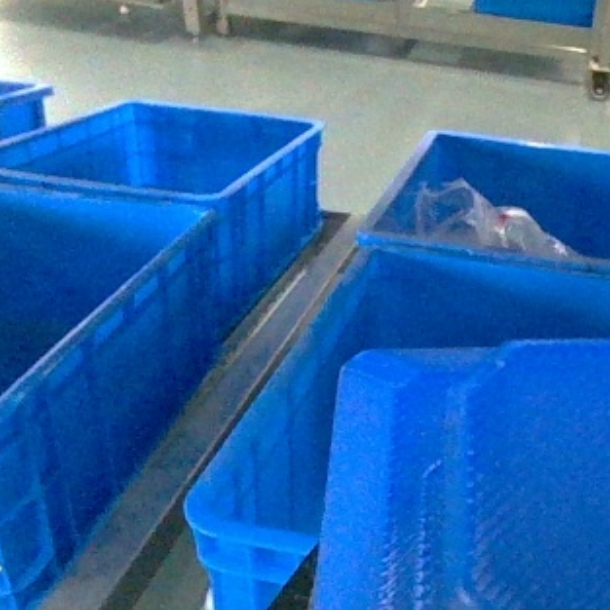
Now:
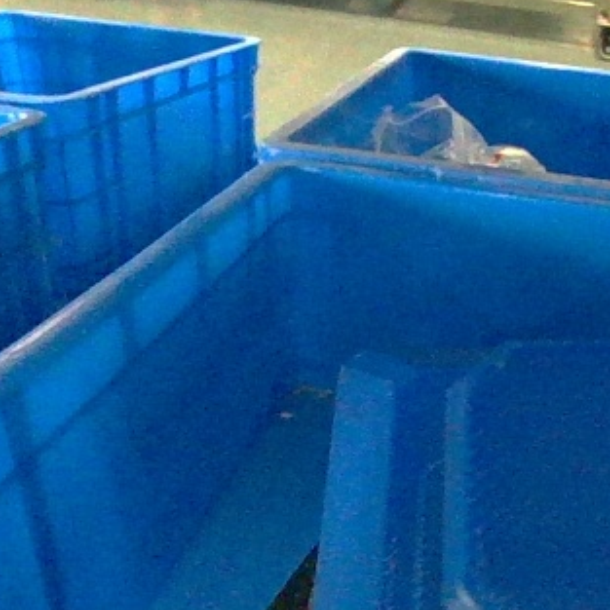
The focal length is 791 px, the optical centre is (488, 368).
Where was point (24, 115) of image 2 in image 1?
[204, 213]
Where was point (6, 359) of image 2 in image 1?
[282, 373]
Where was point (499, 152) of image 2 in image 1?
[505, 213]
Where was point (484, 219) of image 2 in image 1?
[499, 283]
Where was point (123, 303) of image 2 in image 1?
[317, 343]
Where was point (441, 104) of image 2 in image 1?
[464, 184]
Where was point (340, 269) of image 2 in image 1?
[406, 313]
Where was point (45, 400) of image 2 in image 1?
[295, 392]
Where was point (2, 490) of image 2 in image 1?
[283, 433]
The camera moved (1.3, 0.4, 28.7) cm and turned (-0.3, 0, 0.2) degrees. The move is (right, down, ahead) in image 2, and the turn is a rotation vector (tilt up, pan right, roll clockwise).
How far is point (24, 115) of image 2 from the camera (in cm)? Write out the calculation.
Same point in image 1: (204, 213)
Lens distortion: small
With the camera's turn undone = (204, 213) rotated by (0.3, 0, -0.2) degrees = (203, 210)
Parallax in x = 203 − 24 = 179 px
Pixels from centre = 203 − 488 = -285 px
Depth = (focal length × move right − pixels from centre × move ahead) ÷ parallax = (791 × 1.3 − (-285) × 28.7) ÷ 179 = (1028.3 − (-8179.5)) ÷ 179 = 9207.8 ÷ 179 = 51.4 cm
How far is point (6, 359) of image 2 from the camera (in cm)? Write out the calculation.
Same point in image 1: (282, 373)
Lens distortion: small
With the camera's turn undone = (282, 373) rotated by (0.3, 0, -0.2) degrees = (282, 370)
Parallax in x = 282 − 6 = 276 px
Pixels from centre = 282 − 488 = -206 px
Depth = (focal length × move right − pixels from centre × move ahead) ÷ parallax = (791 × 1.3 − (-206) × 28.7) ÷ 276 = (1028.3 − (-5912.2)) ÷ 276 = 6940.5 ÷ 276 = 25.1 cm
